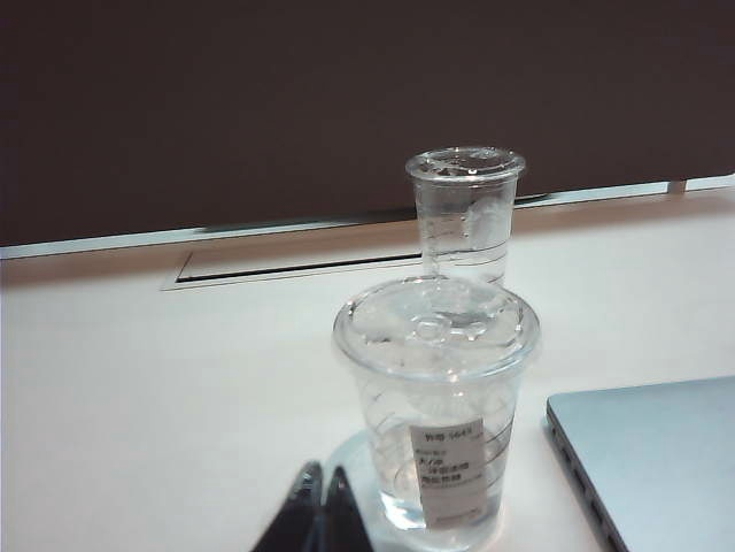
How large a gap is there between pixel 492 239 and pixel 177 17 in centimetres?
43.4

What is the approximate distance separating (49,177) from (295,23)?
35.9 centimetres

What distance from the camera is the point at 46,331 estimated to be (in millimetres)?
520

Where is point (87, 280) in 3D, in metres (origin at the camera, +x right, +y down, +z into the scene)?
(-0.349, 0.003, 0.632)

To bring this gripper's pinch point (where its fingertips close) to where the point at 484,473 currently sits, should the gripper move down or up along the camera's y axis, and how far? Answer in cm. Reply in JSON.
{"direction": "down", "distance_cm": 5.2}

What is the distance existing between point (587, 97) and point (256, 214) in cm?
45.6

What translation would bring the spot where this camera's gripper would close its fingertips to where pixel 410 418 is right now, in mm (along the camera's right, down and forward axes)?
(23, 21, 125)

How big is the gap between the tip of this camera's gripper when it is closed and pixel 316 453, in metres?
0.261

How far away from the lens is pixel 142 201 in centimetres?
67.8

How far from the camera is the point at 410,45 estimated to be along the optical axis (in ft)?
2.016

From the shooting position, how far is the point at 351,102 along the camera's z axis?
0.641m

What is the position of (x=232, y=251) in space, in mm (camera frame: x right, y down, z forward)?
(-190, -34, 683)

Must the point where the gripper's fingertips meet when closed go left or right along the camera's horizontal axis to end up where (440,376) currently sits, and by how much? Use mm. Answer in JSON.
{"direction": "right", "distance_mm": 34}

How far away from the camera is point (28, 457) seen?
359 millimetres

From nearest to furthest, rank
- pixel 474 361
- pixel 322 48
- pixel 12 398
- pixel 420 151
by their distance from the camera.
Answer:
pixel 474 361 < pixel 12 398 < pixel 322 48 < pixel 420 151

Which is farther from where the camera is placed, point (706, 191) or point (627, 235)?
point (706, 191)

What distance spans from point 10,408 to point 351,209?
17.33 inches

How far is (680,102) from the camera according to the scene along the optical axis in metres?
0.686

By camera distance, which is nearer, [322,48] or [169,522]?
[169,522]

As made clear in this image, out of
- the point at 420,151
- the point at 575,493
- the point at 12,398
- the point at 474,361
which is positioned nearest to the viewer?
the point at 474,361

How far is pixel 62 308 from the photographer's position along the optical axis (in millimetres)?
564

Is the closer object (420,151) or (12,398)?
(12,398)

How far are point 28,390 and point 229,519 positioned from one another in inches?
9.69

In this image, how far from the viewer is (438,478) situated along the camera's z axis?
23.5 centimetres

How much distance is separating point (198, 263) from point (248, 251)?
0.065 m

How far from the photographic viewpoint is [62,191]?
0.661 m

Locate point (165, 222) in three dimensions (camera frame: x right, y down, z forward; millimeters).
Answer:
(-281, -73, 696)
